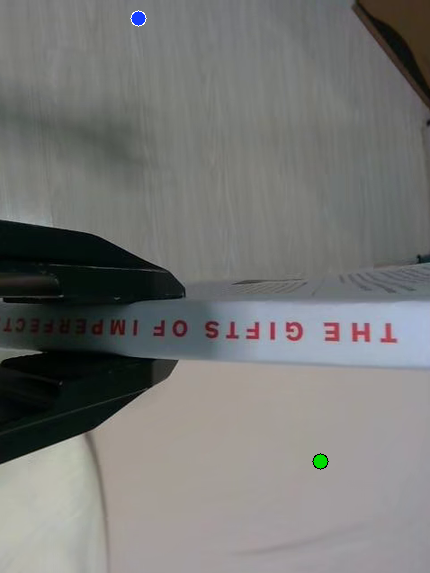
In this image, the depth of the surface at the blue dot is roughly 82.6cm.
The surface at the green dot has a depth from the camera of 38.9cm.
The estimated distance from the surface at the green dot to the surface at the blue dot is 94.5cm.
